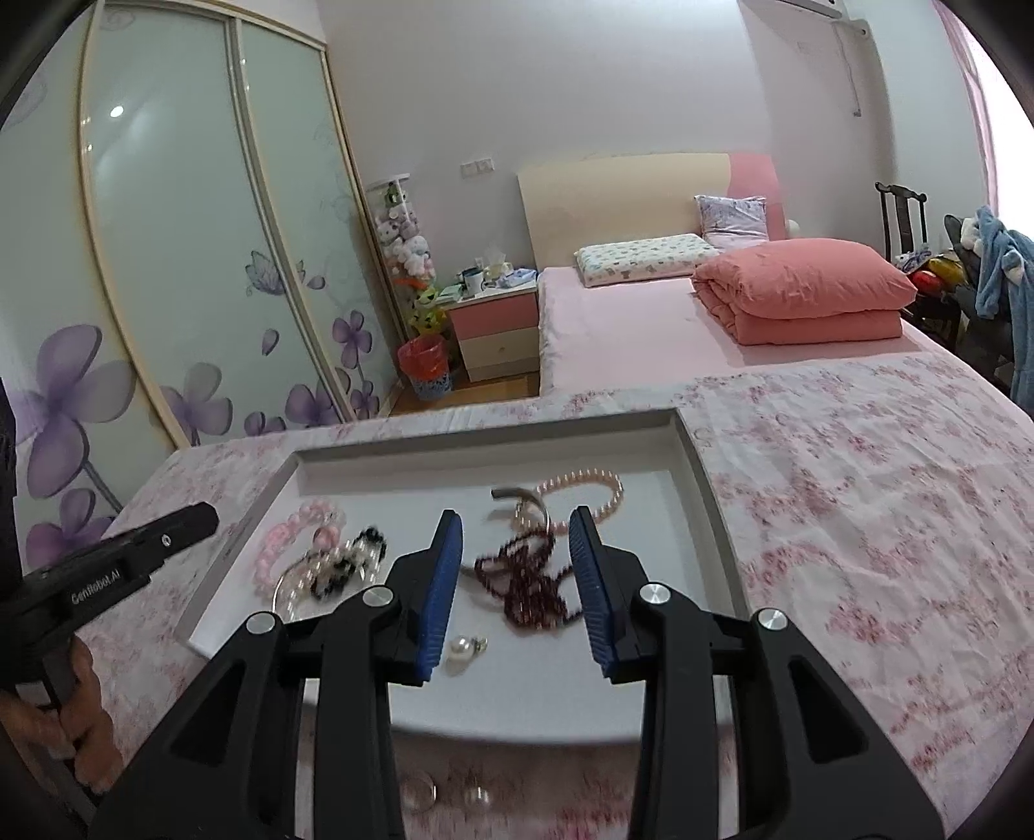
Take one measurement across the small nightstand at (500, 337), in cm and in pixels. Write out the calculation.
Actual span: about 45.3 cm
Edges: (490, 290), (508, 375)
Apparent span = sqrt((508 - 490)^2 + (375 - 290)^2) = 87 px
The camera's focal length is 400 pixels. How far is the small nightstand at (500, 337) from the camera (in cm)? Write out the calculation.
Distance from the camera = focal length * actual span / apparent span = 400 * 45.3 / 87 = 208.3 cm
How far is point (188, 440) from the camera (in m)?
0.84
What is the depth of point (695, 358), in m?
1.00
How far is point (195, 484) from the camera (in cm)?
38.9
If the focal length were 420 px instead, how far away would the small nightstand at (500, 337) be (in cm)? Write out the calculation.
Distance from the camera = focal length * actual span / apparent span = 420 * 45.3 / 87 = 218.7 cm
